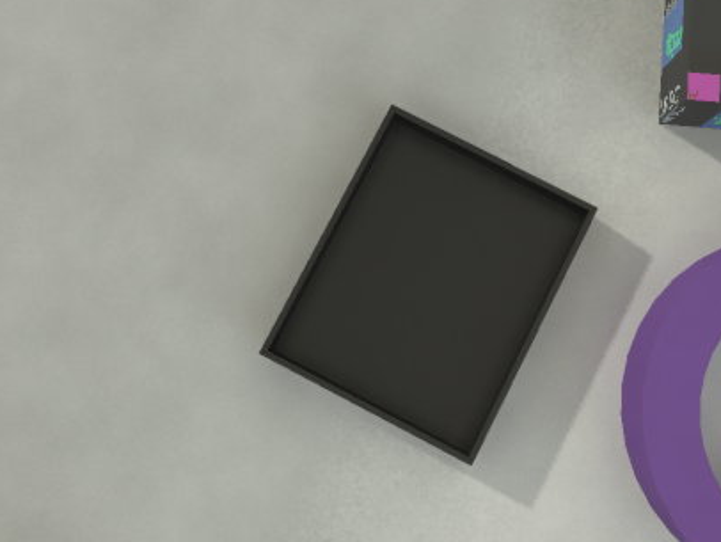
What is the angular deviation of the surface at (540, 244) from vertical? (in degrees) About 90°.
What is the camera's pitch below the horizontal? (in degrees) About 84°.
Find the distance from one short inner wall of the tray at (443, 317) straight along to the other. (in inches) About 3.2 in.
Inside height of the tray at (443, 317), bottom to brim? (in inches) About 0.4 in.
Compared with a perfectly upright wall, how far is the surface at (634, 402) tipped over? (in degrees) About 1°.
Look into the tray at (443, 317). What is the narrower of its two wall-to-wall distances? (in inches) About 2.6 in.
